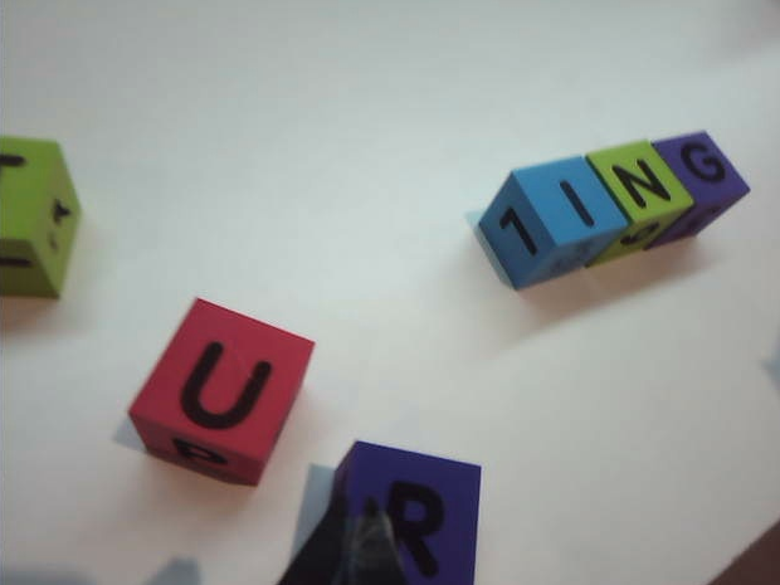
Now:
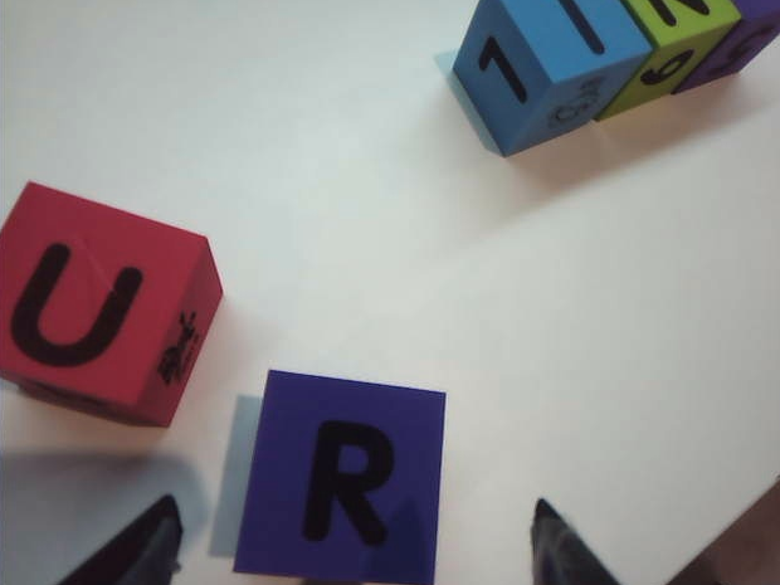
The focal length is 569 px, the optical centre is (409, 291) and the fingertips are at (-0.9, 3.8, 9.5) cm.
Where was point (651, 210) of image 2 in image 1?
[630, 338]
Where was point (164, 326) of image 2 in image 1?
[285, 404]
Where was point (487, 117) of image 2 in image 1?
[503, 261]
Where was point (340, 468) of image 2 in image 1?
[405, 517]
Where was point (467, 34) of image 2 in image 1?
[492, 203]
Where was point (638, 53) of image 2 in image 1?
[618, 226]
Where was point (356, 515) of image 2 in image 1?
[416, 553]
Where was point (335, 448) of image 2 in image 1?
[402, 502]
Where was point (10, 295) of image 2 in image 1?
[181, 376]
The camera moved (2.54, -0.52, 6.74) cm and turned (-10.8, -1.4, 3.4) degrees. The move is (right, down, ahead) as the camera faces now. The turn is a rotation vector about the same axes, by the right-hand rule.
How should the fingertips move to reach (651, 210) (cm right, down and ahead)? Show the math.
In image 1: (630, 338)
Lens distortion: small
With the camera's turn undone = (630, 338) rotated by (10.8, 1.4, -3.4) degrees = (646, 217)
Parallax in y = 217 − 210 = 7 px, too small to triangulate
Depth ≈ 26.4 cm
Right of the camera = (x − centre x) × depth ÷ focal length = (651 − 409) × 26.4 ÷ 569 = 11.2 cm
Down from the camera = (y − centre y) × depth ÷ focal length = (210 − 291) × 26.4 ÷ 569 = -3.8 cm
From the fingertips = (right, down, depth) − fingertips = (11.2, -3.8, 26.4) − (-0.9, 3.8, 9.5) = (12.1, -7.6, 16.9) cm
Would closing now pinch that exact spot? no
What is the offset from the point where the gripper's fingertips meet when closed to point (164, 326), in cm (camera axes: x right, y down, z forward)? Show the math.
In image 1: (285, 404)
Lens distortion: small
With the camera's turn undone = (285, 404) rotated by (10.8, 1.4, -3.4) degrees = (305, 302)
Parallax in x = 305 − 164 = 141 px
Pixels from centre = 305 − 409 = -104 px
Depth = (focal length × move right − pixels from centre × move ahead) ÷ parallax = (569 × 2.54 − (-104) × 6.74) ÷ 141 = (1445.26 − (-700.96)) ÷ 141 = 2146.22 ÷ 141 = 15.2 cm
Right of the camera = (x − centre x) × depth ÷ focal length = (164 − 409) × 15.2 ÷ 569 = -6.5 cm
Down from the camera = (y − centre y) × depth ÷ focal length = (326 − 291) × 15.2 ÷ 569 = 0.9 cm
From the fingertips = (right, down, depth) − fingertips = (-6.5, 0.9, 15.2) − (-0.9, 3.8, 9.5) = (-5.6, -2.9, 5.7) cm
Would closing now pinch that exact spot? no
